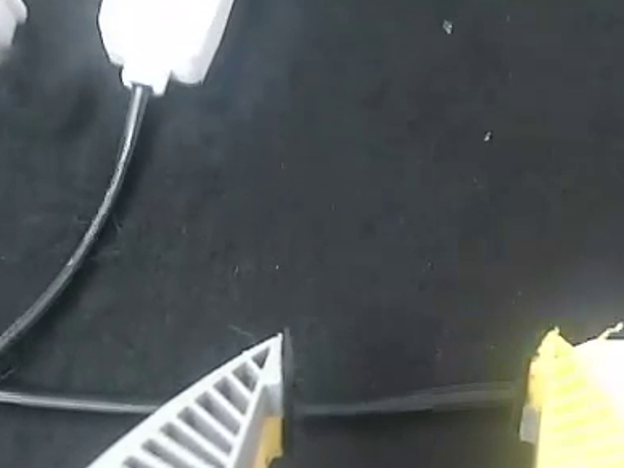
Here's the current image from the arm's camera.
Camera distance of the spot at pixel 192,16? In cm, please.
About 20.6 cm from the camera.
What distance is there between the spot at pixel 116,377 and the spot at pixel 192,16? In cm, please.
I'd say 9.9 cm.
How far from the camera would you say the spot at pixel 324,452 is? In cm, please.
That's 18.0 cm.
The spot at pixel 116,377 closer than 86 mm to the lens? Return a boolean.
False
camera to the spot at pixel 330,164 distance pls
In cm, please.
Roughly 21.5 cm.
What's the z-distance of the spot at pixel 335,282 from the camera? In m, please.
Somewhere near 0.200 m.
